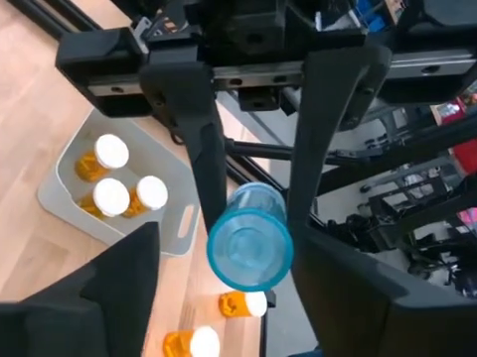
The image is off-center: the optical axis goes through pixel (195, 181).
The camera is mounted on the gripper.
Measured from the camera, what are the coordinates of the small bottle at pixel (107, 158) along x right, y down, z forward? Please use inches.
(-4.2, -1.1, 15.4)
